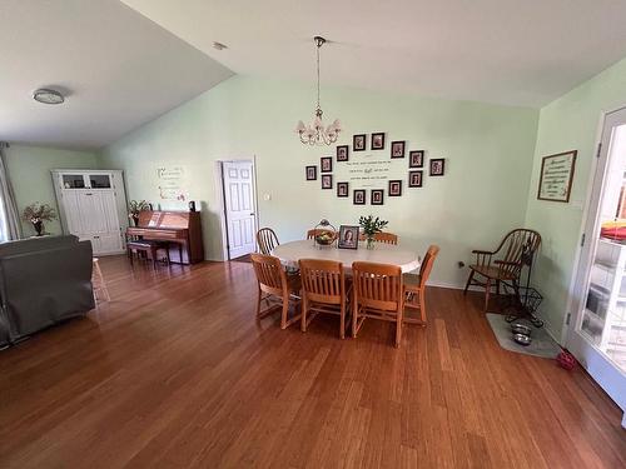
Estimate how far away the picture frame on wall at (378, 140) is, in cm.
390.4
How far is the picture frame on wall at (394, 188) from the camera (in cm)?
393.7
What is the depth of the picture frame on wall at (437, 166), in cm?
368.4
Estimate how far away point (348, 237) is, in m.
3.123
